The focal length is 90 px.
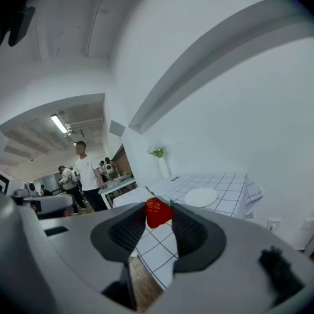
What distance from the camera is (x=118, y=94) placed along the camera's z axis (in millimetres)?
1035

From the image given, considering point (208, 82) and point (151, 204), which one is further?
point (208, 82)

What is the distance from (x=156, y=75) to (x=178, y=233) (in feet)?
2.334

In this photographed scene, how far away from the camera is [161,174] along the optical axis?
106.1 centimetres

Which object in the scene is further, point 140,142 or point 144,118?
point 140,142

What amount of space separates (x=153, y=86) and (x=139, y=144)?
0.689 meters

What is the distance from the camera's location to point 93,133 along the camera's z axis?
3517 millimetres

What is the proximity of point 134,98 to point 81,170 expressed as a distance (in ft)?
4.581

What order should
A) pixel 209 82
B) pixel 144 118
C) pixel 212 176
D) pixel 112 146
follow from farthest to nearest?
1. pixel 112 146
2. pixel 144 118
3. pixel 212 176
4. pixel 209 82

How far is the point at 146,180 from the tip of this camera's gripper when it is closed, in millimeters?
1037

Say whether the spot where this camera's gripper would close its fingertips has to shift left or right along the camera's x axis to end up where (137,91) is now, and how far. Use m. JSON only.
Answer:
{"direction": "left", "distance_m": 0.170}

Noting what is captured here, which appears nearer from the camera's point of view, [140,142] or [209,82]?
[209,82]

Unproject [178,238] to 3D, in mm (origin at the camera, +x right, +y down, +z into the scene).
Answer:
(23, 92, 84)

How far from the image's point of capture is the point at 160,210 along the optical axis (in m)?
0.099

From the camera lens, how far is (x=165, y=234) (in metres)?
0.252

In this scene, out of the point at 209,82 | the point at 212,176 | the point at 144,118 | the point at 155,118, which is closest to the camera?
the point at 209,82

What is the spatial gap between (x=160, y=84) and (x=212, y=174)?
2.265 feet

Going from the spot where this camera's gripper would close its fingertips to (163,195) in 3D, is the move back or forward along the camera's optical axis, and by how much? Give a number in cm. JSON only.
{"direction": "forward", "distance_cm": 41.9}

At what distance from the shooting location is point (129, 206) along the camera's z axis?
94mm

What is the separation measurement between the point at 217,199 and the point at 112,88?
1573 millimetres

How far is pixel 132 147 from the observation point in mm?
1069

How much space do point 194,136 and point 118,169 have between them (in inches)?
112.03

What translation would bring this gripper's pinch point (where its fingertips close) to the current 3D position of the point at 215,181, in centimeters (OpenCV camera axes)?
(32.7, 8.5, 34.7)

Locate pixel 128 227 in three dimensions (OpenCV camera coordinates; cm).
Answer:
(-2.6, 6.3, 7.0)

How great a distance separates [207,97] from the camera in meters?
0.434

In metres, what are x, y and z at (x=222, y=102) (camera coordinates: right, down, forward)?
(0.343, -0.291, 0.381)

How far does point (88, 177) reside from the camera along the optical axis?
1.322m
